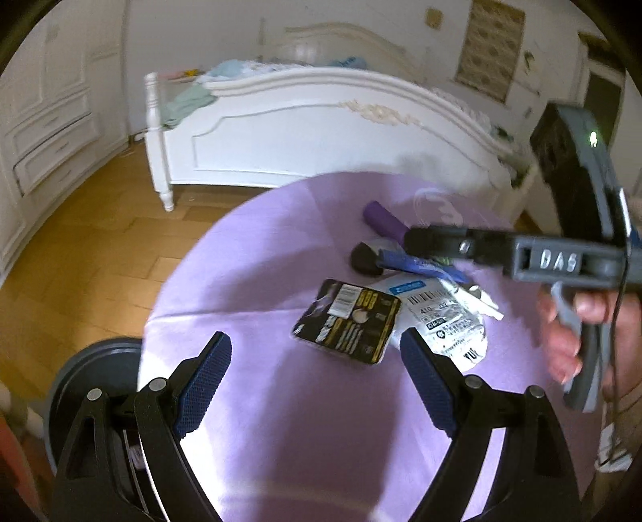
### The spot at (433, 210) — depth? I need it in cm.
31.3 centimeters

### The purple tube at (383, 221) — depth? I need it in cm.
24.7 centimeters

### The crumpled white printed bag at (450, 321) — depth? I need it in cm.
16.1 centimeters

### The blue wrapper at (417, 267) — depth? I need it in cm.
19.8 centimeters

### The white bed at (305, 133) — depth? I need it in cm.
88.3 centimeters

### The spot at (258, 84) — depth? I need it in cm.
70.4 centimeters

